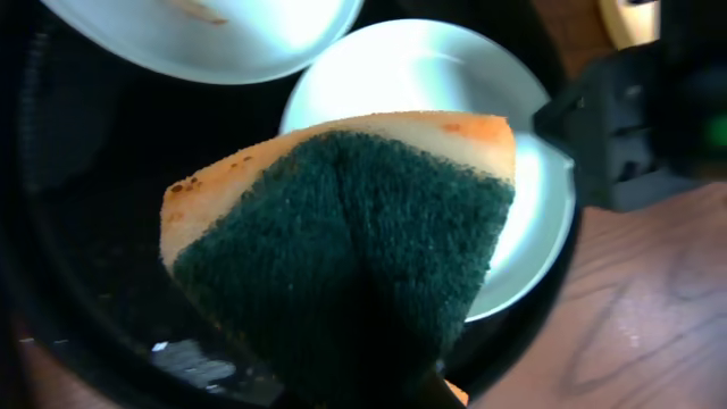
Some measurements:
Estimate the distance between the camera and pixel [342, 160]. Give it in cm. Answer: 6 cm.
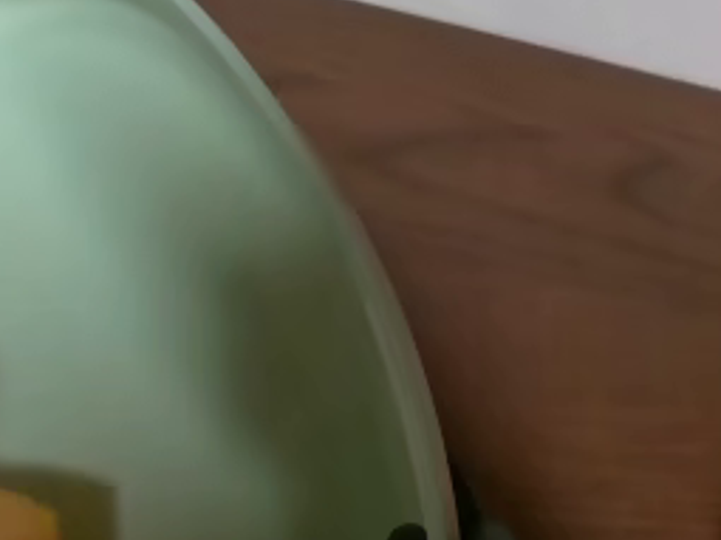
Estimate the distance between the camera and pixel [524, 318]. Give it in cm. Answer: 41 cm.
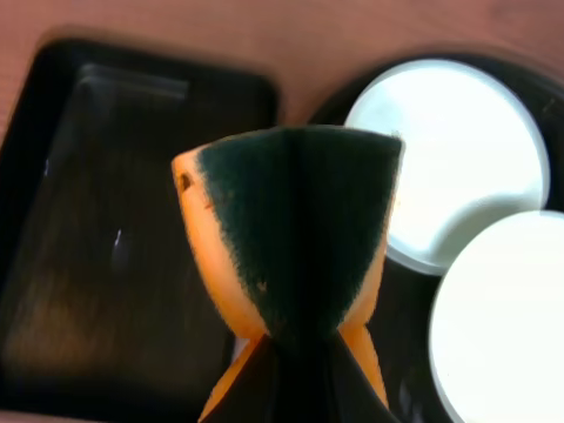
Estimate the distance between the camera and the sponge at [291, 223]. Give it in cm. Answer: 8 cm.
